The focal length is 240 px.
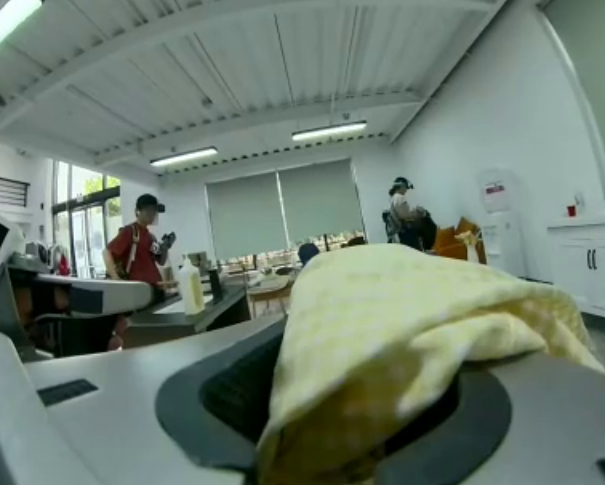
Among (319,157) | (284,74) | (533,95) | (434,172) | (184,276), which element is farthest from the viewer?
(319,157)

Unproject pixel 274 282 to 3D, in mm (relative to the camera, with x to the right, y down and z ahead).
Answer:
(-352, 503, 3081)

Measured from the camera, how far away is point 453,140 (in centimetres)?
267.5

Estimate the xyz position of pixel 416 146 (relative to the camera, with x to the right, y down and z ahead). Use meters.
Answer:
(2.021, -1.680, 3.751)

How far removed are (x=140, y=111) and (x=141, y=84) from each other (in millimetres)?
601

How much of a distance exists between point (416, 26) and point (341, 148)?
3.107 metres

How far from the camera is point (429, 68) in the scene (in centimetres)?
236.4

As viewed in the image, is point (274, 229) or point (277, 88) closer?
point (277, 88)

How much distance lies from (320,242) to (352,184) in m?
1.389

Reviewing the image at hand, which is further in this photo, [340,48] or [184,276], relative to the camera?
[340,48]

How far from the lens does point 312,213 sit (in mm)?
5014

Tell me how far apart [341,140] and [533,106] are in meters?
3.712

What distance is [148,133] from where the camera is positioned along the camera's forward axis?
10.589 feet

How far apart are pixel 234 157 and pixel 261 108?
201.0 cm

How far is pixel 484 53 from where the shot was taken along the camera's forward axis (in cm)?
162.4

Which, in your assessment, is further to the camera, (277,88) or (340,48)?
(277,88)

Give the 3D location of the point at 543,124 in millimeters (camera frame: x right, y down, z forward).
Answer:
(2041, -942, 1294)

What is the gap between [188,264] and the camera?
1.170 meters

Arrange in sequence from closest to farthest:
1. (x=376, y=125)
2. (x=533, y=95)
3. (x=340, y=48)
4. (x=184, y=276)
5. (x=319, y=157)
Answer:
(x=184, y=276), (x=533, y=95), (x=340, y=48), (x=376, y=125), (x=319, y=157)

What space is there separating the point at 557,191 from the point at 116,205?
8260mm

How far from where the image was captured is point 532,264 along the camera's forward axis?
1818 millimetres

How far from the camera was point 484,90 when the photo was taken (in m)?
1.841

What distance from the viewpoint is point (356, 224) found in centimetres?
494.7
